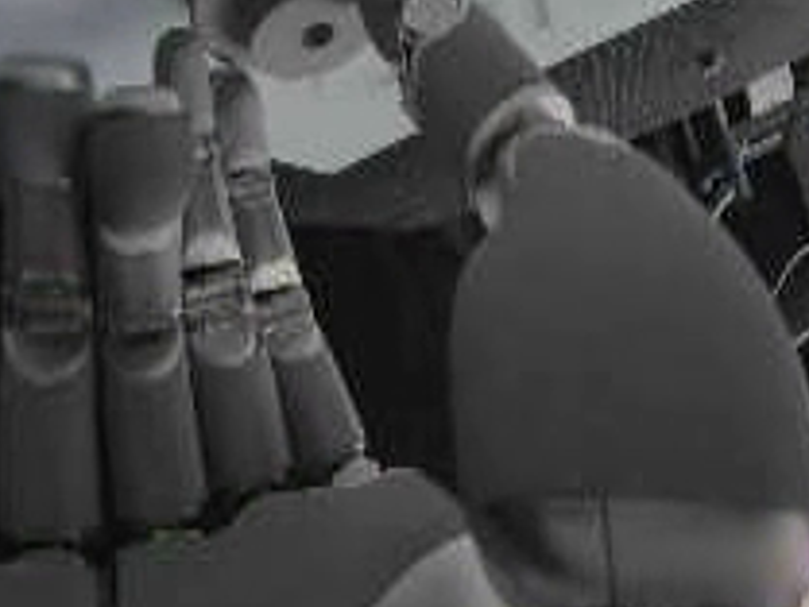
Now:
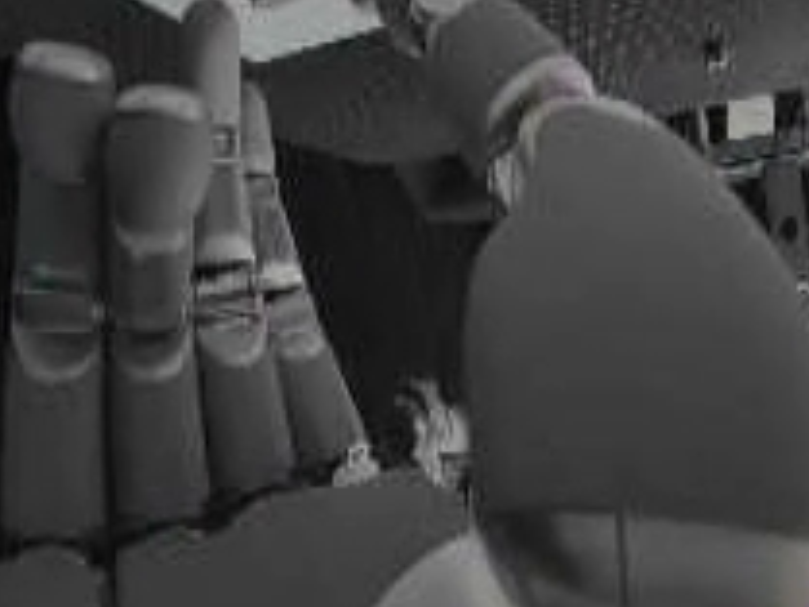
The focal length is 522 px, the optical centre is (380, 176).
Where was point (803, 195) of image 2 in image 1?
out of view
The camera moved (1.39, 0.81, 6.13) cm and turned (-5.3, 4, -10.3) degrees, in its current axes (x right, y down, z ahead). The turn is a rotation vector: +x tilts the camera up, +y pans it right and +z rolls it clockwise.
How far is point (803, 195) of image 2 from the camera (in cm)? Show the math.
Match in image 1: out of view, so can't triangulate
Depth by eye ≈ 85.5 cm
